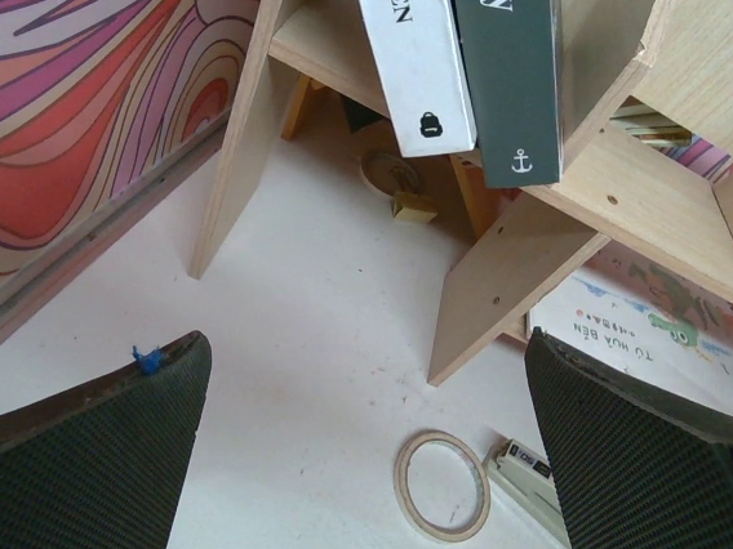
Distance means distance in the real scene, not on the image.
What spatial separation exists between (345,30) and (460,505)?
15.30 inches

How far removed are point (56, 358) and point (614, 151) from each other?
0.459 meters

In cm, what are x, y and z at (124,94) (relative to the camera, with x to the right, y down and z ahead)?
(-22.1, -16.4, 46.5)

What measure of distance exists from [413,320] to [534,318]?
0.156m

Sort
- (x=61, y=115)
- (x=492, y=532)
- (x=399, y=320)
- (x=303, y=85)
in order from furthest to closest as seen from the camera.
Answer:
(x=303, y=85) > (x=399, y=320) > (x=492, y=532) > (x=61, y=115)

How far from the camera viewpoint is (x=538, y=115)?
252 millimetres

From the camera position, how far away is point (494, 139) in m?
0.266

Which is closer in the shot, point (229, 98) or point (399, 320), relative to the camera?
point (399, 320)

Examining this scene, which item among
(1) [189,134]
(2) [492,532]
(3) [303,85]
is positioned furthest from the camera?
(1) [189,134]

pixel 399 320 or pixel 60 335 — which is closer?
pixel 60 335

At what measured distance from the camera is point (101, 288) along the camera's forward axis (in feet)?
1.395

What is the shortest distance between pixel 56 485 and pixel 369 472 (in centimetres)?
37.6

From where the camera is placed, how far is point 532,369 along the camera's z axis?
0.142 meters

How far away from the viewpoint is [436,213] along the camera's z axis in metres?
0.641

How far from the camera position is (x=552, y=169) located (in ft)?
0.892

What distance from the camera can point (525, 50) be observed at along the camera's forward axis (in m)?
0.232

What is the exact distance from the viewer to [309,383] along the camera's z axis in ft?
1.481

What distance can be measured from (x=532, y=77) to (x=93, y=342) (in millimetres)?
363

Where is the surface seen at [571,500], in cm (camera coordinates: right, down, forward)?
(4.7, 5.2, 11.5)

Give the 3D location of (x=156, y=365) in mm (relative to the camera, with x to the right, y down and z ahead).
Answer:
(-47, 20, 114)

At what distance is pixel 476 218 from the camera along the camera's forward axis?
63.4 cm

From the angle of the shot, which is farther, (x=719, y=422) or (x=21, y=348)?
(x=21, y=348)

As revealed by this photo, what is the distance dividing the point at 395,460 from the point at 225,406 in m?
0.154
